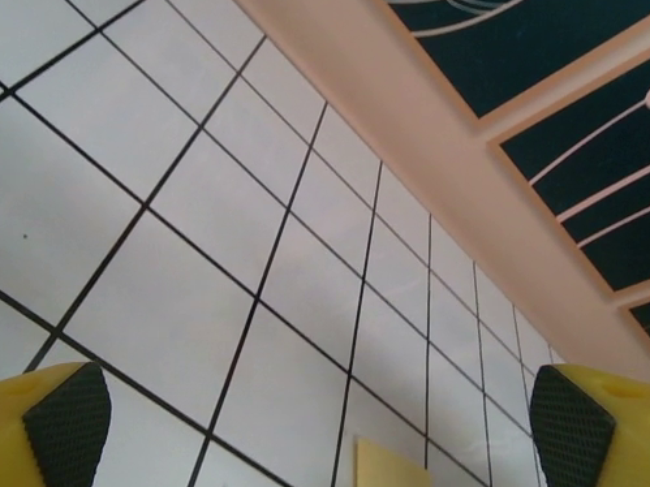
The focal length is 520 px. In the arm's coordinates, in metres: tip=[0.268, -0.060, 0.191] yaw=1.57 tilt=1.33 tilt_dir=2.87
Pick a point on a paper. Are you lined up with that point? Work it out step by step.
Paper: pixel (394, 477)
Where the gripper would land if it went straight down: below the image
Error right in the image: about 0.274 m
Error up in the image: about 0.068 m
Image right, in the arm's axes = (cos(yaw), sin(yaw)) = (cos(1.57), sin(1.57)) = (0.001, 1.000)
Image up, in the arm's axes = (-sin(yaw), cos(yaw)) = (-1.000, 0.001)
Move = error right * image right + error up * image up = 0.274 * (0.001, 1.000) + 0.068 * (-1.000, 0.001) = (-0.068, 0.274) m
Goal = tip + move = (0.268, -0.060) + (-0.068, 0.274) = (0.200, 0.214) m
Distance to move = sqrt((-0.068)^2 + 0.274^2) = 0.282 m
Lined up (within 0.02 m)? 0.282 >= 0.02, so no
